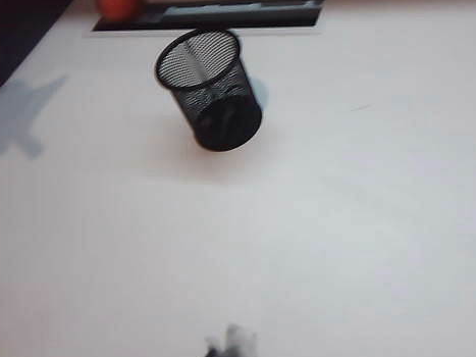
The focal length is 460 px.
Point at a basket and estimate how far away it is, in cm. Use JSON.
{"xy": [211, 87], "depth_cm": 44.4}
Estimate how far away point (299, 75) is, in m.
0.553
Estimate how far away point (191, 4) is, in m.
0.710
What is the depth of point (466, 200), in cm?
40.5
